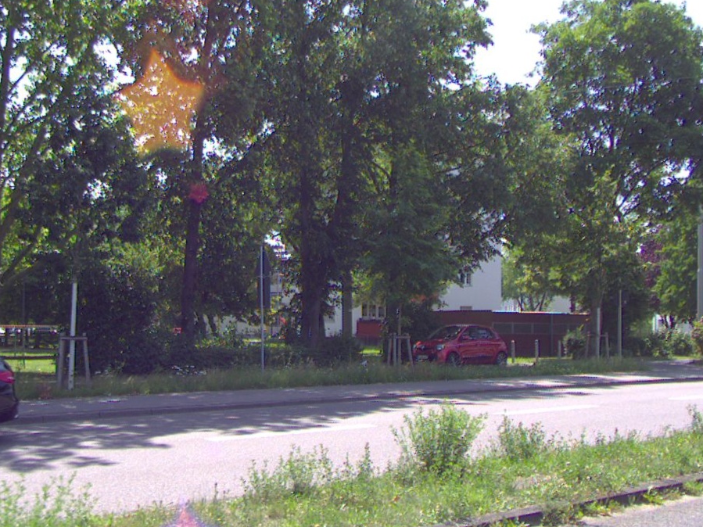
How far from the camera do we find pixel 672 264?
56.9m

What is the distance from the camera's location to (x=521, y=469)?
23.7ft

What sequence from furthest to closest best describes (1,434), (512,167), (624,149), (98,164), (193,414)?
(624,149) > (512,167) > (98,164) > (193,414) > (1,434)

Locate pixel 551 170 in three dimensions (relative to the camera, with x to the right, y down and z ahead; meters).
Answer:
(7.78, -3.56, 33.39)

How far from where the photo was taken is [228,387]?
52.1ft

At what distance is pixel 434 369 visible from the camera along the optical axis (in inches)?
880

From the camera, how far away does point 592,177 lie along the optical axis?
2972cm

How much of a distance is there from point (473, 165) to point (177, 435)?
1968 cm

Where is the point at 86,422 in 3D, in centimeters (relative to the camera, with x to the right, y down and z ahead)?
(-385, 222, 1064)

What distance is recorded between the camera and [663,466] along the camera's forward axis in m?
7.69

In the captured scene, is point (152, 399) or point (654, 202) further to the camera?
point (654, 202)

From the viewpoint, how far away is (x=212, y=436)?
9.49m

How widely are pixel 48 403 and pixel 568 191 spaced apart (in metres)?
31.7

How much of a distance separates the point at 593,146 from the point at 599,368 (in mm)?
15026

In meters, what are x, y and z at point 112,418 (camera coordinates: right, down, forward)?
(-3.71, 2.32, 11.47)

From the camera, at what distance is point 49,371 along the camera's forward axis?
9.65 m

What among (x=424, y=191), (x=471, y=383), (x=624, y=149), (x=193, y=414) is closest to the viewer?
(x=193, y=414)

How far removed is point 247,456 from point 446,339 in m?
19.6

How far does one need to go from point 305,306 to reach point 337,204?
345 centimetres

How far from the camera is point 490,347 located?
28696 mm

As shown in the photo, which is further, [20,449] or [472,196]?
[472,196]

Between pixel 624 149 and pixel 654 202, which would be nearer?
pixel 624 149

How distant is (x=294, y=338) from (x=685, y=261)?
127ft
